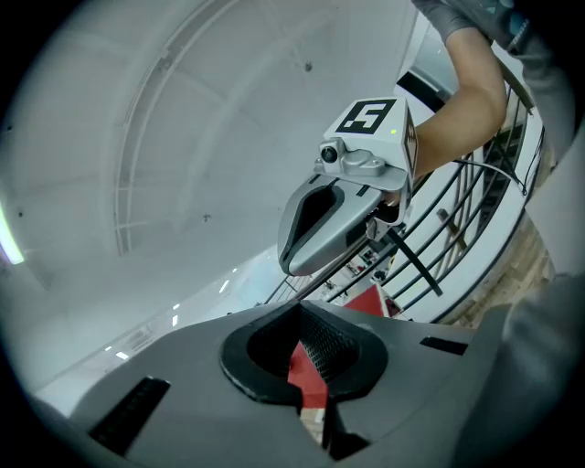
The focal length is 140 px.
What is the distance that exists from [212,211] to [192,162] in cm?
161.4

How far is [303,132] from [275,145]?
1186mm

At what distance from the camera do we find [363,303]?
0.873m

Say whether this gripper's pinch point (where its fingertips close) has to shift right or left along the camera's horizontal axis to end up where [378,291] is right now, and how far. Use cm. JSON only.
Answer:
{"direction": "right", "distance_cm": 56.8}

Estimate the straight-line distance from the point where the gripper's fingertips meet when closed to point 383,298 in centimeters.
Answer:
93.3

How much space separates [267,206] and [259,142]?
2.716 meters

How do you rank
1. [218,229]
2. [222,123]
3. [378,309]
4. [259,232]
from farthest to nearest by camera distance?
[259,232] > [218,229] > [222,123] > [378,309]

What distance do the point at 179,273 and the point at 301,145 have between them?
5.447 m

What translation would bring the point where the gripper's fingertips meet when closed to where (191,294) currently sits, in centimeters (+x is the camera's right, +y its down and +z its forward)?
(-246.9, 140.5, 255.7)

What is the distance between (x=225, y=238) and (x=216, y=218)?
0.729 meters

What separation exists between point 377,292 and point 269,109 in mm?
4006

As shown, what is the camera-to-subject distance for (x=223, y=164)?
2924 mm

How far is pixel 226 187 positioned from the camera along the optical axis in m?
3.477

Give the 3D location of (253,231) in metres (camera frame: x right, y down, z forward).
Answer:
(-1.607, -0.068, 5.200)

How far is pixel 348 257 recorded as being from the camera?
47.70 inches

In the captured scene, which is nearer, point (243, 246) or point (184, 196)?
point (184, 196)

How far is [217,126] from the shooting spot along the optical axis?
210.2cm

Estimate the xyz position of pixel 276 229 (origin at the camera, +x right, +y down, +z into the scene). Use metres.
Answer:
(-0.854, -0.164, 6.231)

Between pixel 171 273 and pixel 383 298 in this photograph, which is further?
pixel 171 273

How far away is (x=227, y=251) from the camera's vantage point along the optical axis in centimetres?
402.9

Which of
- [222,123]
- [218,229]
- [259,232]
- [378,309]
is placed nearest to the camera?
[378,309]

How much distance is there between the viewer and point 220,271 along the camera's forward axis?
11.751 ft

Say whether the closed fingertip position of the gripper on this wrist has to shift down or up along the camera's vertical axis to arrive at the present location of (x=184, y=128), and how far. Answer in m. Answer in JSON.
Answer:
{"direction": "up", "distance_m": 1.860}

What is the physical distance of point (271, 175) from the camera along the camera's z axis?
451.0 cm

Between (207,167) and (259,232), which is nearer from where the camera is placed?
(207,167)

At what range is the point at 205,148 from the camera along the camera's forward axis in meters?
2.266

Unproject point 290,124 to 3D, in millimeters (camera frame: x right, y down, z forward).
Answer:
(-149, -3198, 3438)
